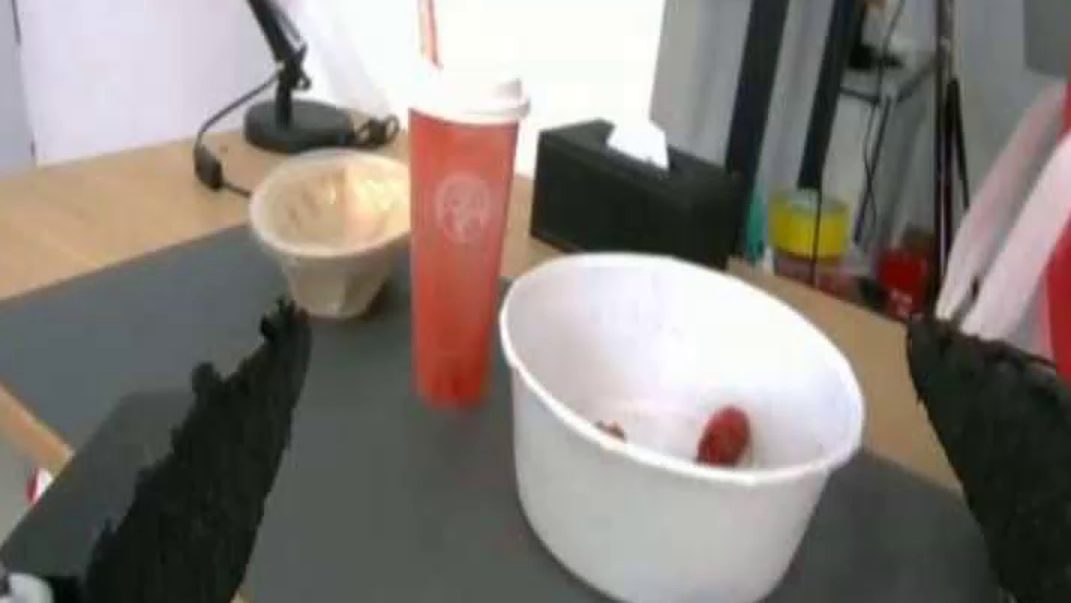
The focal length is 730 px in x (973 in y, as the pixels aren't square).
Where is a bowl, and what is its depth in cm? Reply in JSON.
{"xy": [635, 341], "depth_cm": 57.8}
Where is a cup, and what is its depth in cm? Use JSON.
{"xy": [464, 120], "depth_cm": 47.9}
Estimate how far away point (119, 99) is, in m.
1.24
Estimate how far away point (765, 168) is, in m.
1.38
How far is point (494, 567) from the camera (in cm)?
44.8
